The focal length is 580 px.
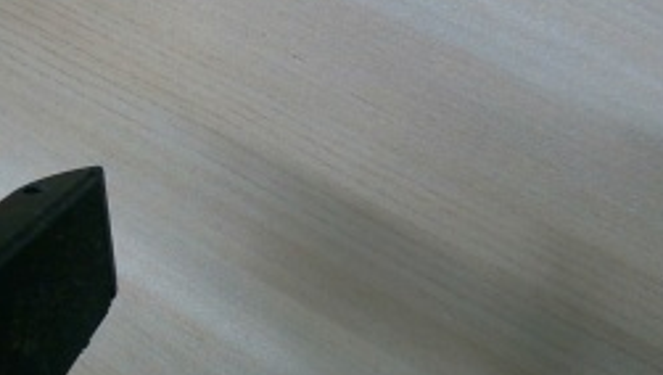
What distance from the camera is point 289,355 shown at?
0.129m

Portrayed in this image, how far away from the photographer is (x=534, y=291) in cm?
12.2

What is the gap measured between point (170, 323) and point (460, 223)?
6.9 cm

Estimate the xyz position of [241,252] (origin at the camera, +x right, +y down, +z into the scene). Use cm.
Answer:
(-2.0, 1.5, 13.2)

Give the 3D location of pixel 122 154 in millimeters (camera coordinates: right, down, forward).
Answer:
(-50, -8, 138)

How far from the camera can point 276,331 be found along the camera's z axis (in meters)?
0.129

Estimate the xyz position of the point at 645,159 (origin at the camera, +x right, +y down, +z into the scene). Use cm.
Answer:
(6.7, -0.6, 12.0)

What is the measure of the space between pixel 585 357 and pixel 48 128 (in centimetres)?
13.4

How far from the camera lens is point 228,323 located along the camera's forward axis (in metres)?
0.131

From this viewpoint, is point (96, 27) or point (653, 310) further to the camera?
point (96, 27)

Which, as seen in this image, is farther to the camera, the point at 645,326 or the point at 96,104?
the point at 96,104

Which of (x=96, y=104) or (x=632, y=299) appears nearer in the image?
(x=632, y=299)

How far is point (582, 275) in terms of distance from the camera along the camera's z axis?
0.395ft

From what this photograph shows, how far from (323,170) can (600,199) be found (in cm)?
6.0

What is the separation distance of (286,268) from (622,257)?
0.071m

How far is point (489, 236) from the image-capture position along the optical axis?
0.407ft

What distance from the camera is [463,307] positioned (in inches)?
4.87

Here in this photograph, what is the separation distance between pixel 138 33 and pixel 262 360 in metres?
0.084

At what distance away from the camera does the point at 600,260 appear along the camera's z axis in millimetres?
120

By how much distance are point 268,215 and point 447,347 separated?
4.8cm

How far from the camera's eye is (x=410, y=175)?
0.128 metres
